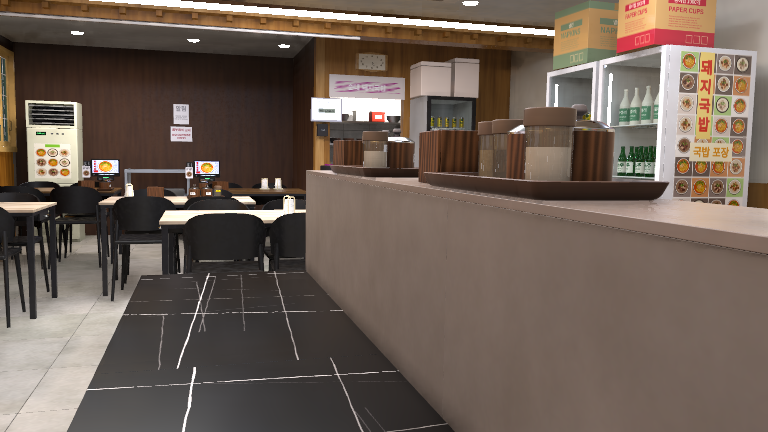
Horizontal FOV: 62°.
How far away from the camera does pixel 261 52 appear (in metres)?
8.728

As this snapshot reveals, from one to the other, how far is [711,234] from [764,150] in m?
4.683

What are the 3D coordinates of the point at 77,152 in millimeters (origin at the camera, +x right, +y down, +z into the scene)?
(-3761, -779, 7898)

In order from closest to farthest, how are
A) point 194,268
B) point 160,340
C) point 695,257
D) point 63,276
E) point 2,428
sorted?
1. point 695,257
2. point 160,340
3. point 2,428
4. point 194,268
5. point 63,276

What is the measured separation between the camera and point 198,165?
6956 mm

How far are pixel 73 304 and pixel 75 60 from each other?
4910mm

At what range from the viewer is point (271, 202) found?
4.624 meters

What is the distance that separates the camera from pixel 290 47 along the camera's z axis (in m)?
8.290

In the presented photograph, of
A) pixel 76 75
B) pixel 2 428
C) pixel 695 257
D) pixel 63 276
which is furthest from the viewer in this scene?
pixel 76 75

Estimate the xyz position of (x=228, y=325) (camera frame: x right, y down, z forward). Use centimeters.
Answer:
(-37.0, 26.0, 153.0)

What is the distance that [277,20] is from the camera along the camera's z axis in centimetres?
596.3

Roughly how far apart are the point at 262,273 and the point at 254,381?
1082 millimetres

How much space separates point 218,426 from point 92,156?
8.515m

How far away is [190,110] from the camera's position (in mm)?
8866

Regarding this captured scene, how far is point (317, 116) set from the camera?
7341 millimetres

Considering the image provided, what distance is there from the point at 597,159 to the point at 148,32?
7.527 meters

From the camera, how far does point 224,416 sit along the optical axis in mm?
996

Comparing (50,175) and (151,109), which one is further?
(151,109)

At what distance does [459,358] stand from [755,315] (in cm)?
53.8

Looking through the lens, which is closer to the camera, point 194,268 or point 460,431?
point 460,431

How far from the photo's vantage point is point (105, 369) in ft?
3.950

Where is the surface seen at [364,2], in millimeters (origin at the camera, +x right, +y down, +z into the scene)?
(-176, -1931, 5821)

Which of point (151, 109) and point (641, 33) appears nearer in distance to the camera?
point (641, 33)
